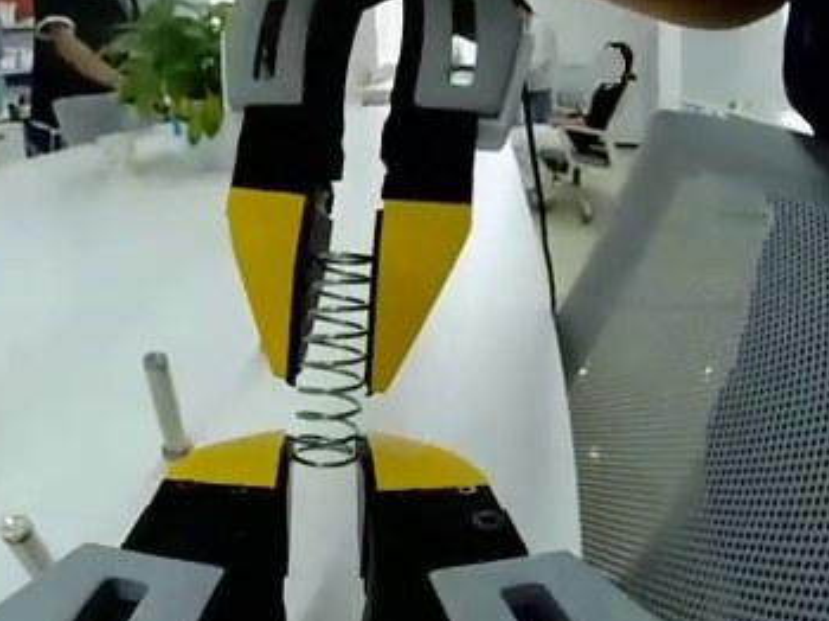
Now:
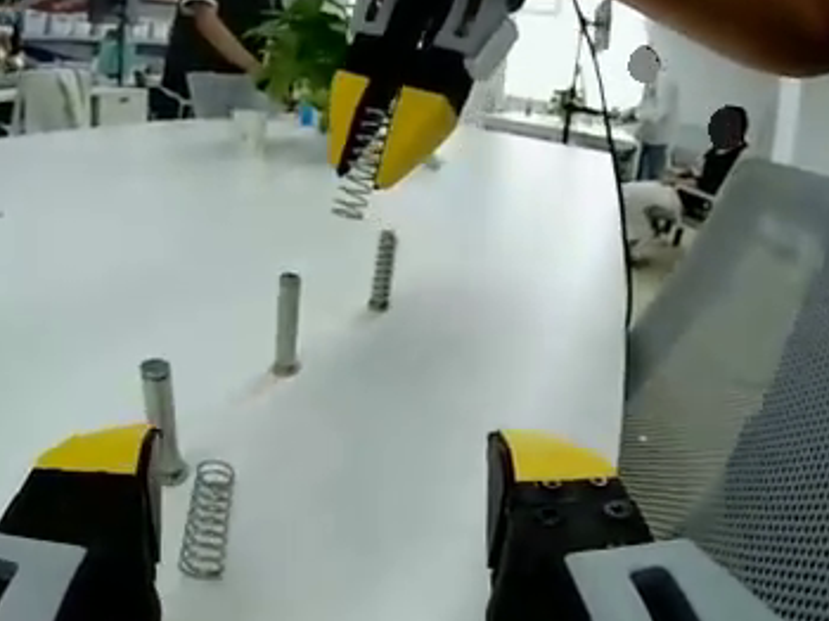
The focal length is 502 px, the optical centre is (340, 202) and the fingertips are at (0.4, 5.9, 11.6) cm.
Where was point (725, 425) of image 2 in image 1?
[687, 413]
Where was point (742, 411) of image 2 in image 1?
[704, 395]
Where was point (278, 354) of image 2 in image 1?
[166, 438]
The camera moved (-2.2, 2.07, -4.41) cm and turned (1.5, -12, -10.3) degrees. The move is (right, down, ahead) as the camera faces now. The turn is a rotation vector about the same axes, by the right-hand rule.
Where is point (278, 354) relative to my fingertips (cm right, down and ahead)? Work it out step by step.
Same point in image 1: (166, 438)
Lens distortion: too large to triangulate
Depth ≈ 26.9 cm
Right of the camera ≈ -3.4 cm
Down from the camera ≈ 8.4 cm
Offset = (right, down, depth) − fingertips = (-3.4, 8.4, 26.9) − (0.4, 5.9, 11.6) = (-3.8, 2.5, 15.3) cm
If I closed now, would that point be between the fingertips? no
